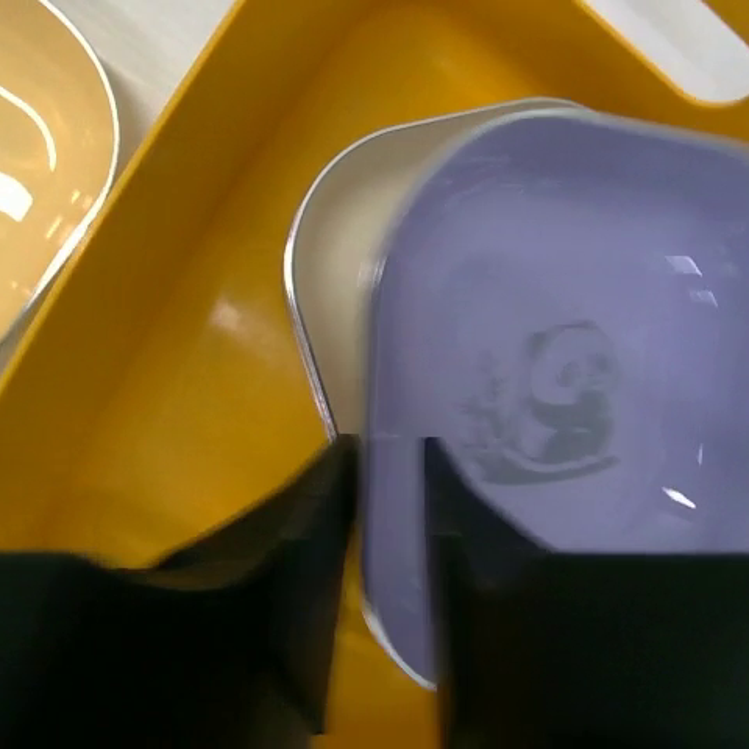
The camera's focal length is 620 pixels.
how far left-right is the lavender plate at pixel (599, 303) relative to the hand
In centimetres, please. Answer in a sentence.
With respect to the gripper tips, the lateral displacement of the lavender plate at pixel (599, 303) is 6.2 cm right.
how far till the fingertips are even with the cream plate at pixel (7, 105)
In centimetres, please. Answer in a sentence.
Depth-wise, along the approach, the cream plate at pixel (7, 105) lies in front of the fingers by 12.9 cm.
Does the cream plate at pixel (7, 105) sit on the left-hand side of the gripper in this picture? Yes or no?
Yes
